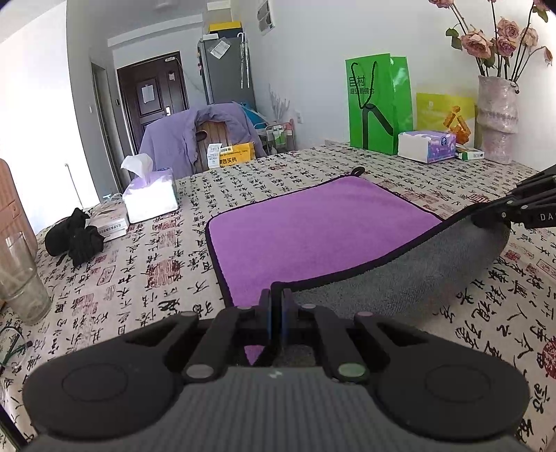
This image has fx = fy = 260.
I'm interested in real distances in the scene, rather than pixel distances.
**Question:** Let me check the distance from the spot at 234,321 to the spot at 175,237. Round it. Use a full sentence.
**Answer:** The actual distance between the spot at 234,321 and the spot at 175,237 is close to 32 centimeters.

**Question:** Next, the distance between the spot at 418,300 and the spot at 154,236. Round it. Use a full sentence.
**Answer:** The distance from the spot at 418,300 to the spot at 154,236 is 37 centimeters.

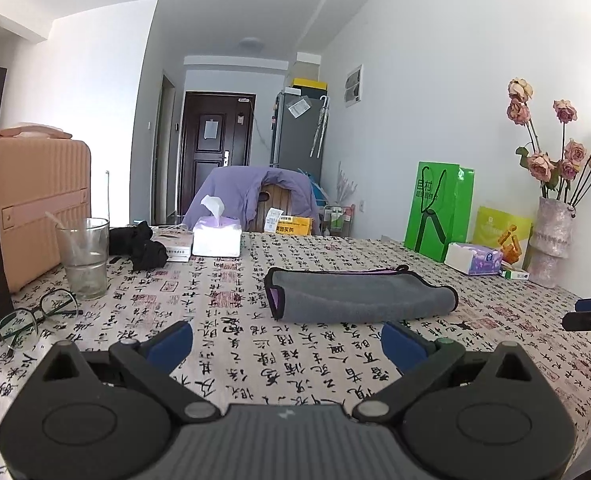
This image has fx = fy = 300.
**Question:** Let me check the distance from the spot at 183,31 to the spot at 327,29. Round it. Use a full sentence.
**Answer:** The actual distance between the spot at 183,31 and the spot at 327,29 is close to 190 centimeters.

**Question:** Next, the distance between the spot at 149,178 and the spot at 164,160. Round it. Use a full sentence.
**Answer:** The distance from the spot at 149,178 to the spot at 164,160 is 83 centimeters.

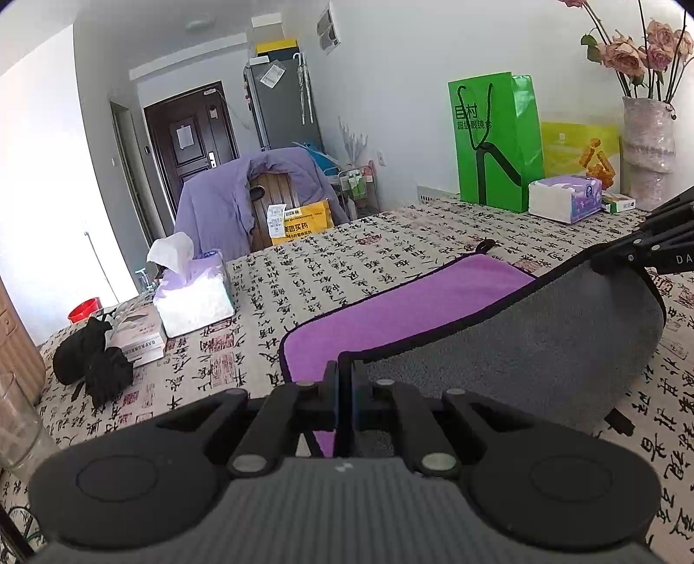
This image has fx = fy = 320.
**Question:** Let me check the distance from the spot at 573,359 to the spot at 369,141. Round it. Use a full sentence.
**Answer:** The actual distance between the spot at 573,359 and the spot at 369,141 is close to 208 centimeters.

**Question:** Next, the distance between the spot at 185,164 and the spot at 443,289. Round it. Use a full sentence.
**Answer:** The distance from the spot at 185,164 to the spot at 443,289 is 471 centimeters.

